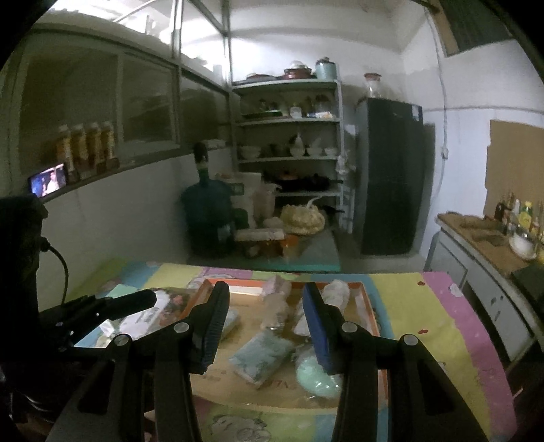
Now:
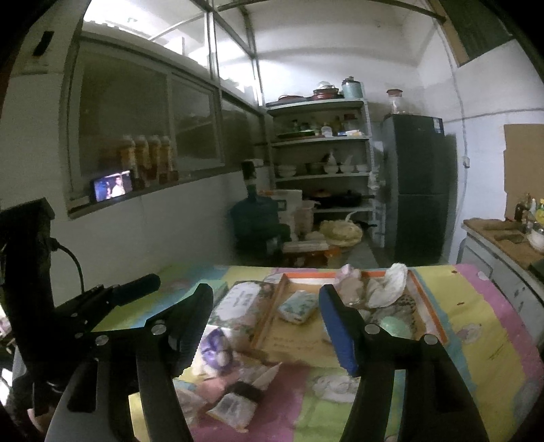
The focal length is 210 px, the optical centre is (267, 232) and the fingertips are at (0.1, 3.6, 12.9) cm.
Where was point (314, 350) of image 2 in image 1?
[221, 382]
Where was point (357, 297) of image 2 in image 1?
[279, 322]
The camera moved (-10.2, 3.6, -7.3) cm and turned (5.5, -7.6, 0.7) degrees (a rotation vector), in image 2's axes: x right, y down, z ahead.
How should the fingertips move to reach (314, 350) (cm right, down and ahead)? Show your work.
Same point in image 1: (221, 382)
Lens distortion: too large to triangulate
Depth by eye ~ 27.6 cm
Right of the camera ~ 7.1 cm
Down from the camera ~ 17.9 cm
From the fingertips = (right, down, depth) - fingertips = (7.1, 17.9, 27.6) - (0.1, 3.6, 12.9) = (7.0, 14.3, 14.7) cm
Would the fingertips close on that exact spot? no
